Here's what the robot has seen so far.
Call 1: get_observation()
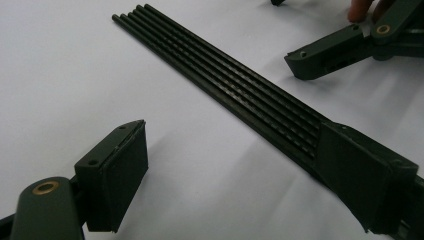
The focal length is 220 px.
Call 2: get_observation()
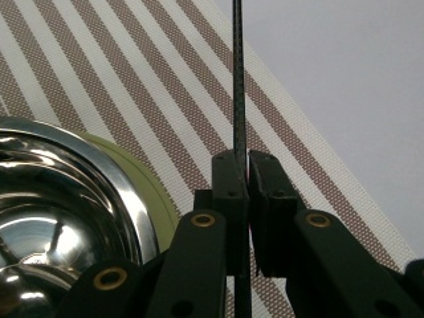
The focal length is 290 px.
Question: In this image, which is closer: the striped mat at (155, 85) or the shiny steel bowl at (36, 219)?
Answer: The shiny steel bowl

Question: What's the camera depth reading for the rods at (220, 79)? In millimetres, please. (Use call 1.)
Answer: 129 millimetres

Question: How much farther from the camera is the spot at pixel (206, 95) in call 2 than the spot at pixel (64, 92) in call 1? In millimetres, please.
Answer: 74 millimetres

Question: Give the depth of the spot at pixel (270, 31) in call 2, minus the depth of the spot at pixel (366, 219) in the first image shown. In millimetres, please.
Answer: 152 millimetres

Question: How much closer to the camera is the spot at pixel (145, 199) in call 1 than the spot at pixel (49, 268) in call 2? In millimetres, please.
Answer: 37 millimetres

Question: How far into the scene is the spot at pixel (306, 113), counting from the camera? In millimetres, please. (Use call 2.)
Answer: 195 millimetres

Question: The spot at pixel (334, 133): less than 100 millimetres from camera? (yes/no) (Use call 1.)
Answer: Yes

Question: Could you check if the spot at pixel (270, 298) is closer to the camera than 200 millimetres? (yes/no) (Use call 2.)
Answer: Yes

